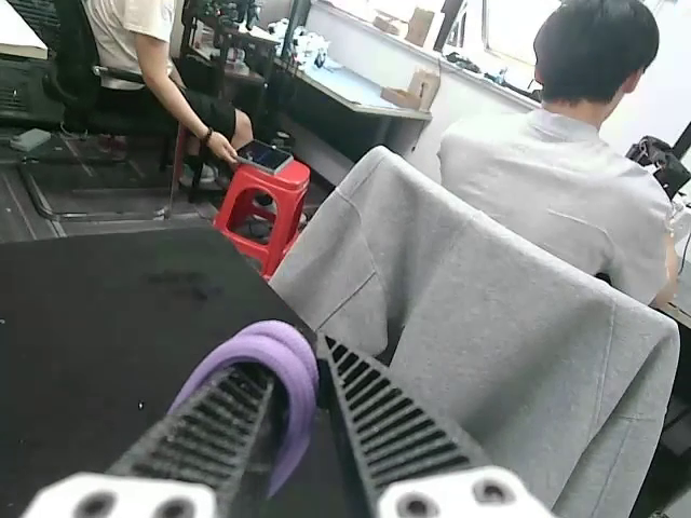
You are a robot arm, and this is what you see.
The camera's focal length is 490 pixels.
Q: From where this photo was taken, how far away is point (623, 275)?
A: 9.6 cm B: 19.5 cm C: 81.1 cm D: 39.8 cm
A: C
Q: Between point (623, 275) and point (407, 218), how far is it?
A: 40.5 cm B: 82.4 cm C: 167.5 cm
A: A
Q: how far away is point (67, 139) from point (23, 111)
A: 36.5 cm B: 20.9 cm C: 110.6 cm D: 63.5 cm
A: B
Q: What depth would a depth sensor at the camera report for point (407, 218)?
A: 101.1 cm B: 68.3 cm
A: B
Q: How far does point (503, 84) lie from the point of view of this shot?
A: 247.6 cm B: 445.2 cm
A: A
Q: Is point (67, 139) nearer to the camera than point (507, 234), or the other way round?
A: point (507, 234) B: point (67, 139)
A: A
